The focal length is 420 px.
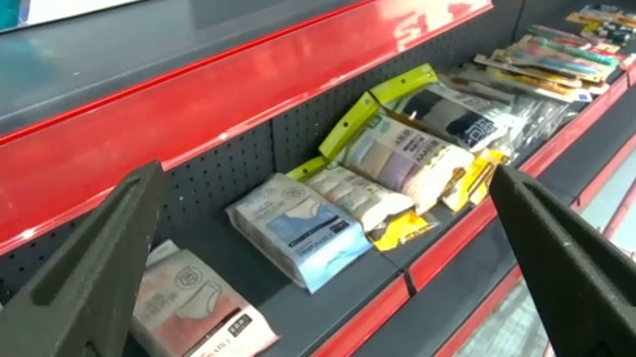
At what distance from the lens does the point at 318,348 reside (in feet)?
1.796

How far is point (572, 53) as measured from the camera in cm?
111.3

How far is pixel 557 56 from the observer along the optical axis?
109.3 centimetres

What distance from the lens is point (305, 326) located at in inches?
22.11

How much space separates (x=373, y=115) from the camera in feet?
2.651

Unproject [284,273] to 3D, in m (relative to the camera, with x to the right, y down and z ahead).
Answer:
(-0.050, 0.141, 0.620)

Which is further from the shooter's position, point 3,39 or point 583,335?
point 3,39

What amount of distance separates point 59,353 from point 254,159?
0.699m

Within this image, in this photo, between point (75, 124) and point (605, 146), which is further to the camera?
point (605, 146)

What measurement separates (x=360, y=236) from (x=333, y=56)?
0.412 m

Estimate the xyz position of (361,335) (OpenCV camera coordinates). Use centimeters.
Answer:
(6.2, 22.2, 59.2)

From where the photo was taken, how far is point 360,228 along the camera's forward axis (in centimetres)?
63.7

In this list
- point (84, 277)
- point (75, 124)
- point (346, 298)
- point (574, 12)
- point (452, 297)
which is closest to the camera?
point (84, 277)

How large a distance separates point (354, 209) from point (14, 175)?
0.531m

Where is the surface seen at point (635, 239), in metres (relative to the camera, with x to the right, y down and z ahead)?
(1.051, 0.203, 1.445)

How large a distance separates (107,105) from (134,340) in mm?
463

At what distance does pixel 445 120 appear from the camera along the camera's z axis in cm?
75.1

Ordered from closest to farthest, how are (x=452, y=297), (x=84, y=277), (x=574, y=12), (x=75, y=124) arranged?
(x=84, y=277) < (x=75, y=124) < (x=452, y=297) < (x=574, y=12)

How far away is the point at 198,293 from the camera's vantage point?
0.551 meters

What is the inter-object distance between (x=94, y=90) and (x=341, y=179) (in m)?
0.565

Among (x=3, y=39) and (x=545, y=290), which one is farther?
(x=3, y=39)

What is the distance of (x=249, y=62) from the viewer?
0.223 meters

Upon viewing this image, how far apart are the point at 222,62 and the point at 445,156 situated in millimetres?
552
